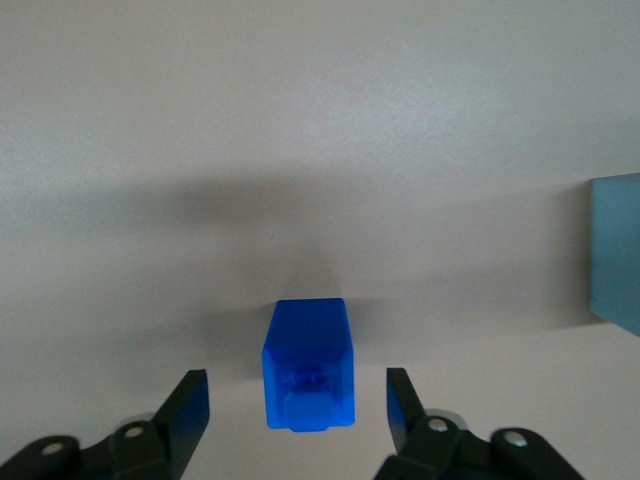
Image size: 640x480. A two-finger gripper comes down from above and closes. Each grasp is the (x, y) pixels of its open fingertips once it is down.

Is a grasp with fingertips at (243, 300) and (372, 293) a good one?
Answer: No

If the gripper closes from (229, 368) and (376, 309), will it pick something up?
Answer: Yes

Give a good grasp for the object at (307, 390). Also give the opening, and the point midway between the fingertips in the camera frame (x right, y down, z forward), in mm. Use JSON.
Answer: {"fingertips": [[247, 371], [371, 367]], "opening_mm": 68, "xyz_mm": [-8, 70, 210]}

